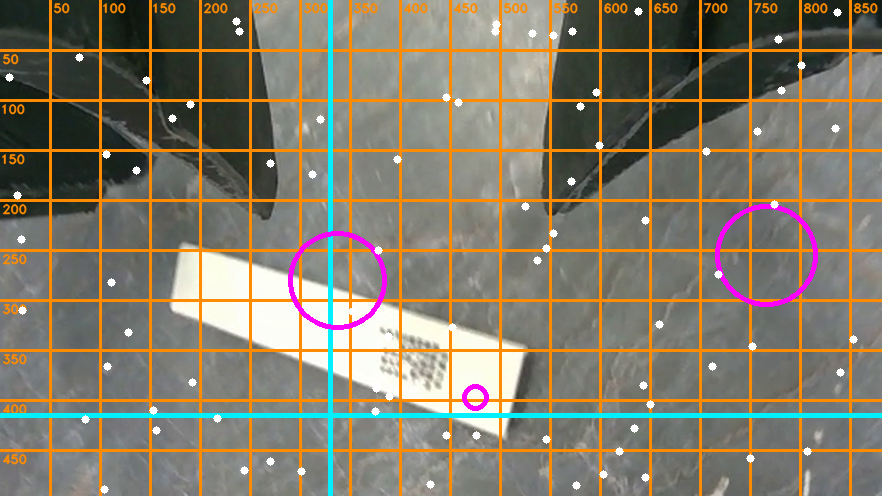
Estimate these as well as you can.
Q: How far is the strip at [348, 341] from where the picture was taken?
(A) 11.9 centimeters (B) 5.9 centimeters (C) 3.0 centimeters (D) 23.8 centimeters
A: (D) 23.8 centimeters
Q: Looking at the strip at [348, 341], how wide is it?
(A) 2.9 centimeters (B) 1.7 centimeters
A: (A) 2.9 centimeters
